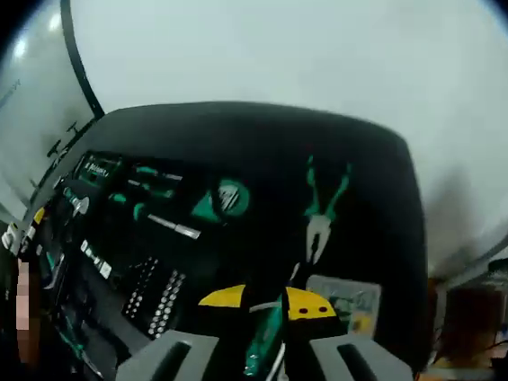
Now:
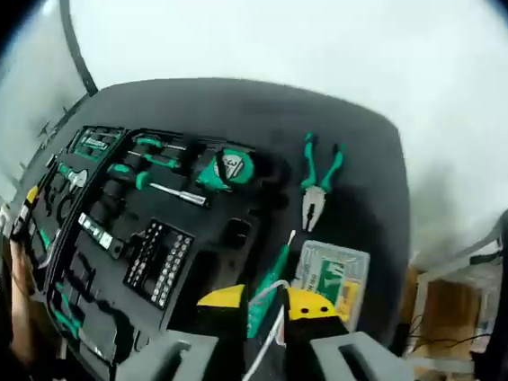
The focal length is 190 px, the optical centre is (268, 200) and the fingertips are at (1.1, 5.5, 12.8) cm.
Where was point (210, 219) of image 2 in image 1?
[206, 254]
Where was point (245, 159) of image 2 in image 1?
[242, 189]
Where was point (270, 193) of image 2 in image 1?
[269, 226]
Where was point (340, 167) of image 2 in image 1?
[346, 190]
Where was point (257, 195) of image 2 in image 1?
[255, 228]
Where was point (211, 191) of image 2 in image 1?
[206, 225]
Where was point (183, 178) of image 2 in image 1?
[179, 210]
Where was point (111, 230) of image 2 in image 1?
[111, 260]
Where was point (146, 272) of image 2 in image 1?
[143, 306]
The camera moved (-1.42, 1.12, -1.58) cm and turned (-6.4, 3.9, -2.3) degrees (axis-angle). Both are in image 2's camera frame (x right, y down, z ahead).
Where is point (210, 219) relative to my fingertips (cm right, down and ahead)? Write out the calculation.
Same point in image 1: (206, 254)
Lens distortion: too large to triangulate
Depth by eye ≈ 18.7 cm
Right of the camera ≈ -5.8 cm
Down from the camera ≈ 2.0 cm
Offset = (right, down, depth) - fingertips = (-5.8, 2.0, 18.7) - (1.1, 5.5, 12.8) = (-6.9, -3.5, 5.9) cm
Is that point where the fingertips would close? no
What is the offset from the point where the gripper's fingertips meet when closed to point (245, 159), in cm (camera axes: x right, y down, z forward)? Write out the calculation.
Same point in image 1: (242, 189)
Lens distortion: small
With the camera's turn undone = (242, 189) rotated by (6.4, -3.9, 2.3) degrees = (229, 166)
Parallax in x = 229 - 245 = -16 px
Pixels from centre = 229 - 268 = -39 px
Depth = (focal length × move right - pixels from centre × move ahead) / parallax = (190 × (-1.42) - (-39) × (-1.58)) / (-16) = (-269.8 - 61.62) / (-16) = -331.42 / (-16) = 20.7 cm
Right of the camera = (x - centre x) × depth / focal length = (245 - 268) × 20.7 / 190 = -2.5 cm
Down from the camera = (y - centre y) × depth / focal length = (159 - 200) × 20.7 / 190 = -4.5 cm
Offset = (right, down, depth) - fingertips = (-2.5, -4.5, 20.7) - (1.1, 5.5, 12.8) = (-3.6, -10.0, 7.9) cm
Is that point where the fingertips would close? no
